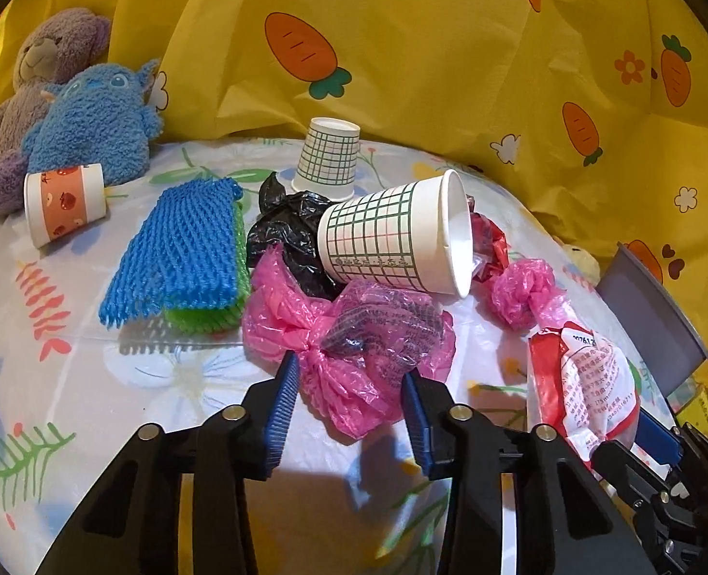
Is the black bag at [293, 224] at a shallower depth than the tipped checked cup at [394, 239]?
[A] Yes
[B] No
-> [B]
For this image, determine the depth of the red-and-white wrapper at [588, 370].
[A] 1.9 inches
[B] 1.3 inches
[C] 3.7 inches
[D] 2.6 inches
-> [C]
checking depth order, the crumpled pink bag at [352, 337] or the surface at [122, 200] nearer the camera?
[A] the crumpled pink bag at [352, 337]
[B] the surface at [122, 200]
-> [A]
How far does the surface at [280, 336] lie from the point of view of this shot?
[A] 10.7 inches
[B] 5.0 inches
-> [B]
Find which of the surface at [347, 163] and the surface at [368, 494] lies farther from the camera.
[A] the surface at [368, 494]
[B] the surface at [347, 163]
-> [B]
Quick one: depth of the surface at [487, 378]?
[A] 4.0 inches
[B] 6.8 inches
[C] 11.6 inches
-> [B]
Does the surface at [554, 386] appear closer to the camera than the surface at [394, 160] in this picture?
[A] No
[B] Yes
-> [B]
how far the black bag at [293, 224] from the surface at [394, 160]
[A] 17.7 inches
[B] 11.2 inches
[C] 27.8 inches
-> [B]
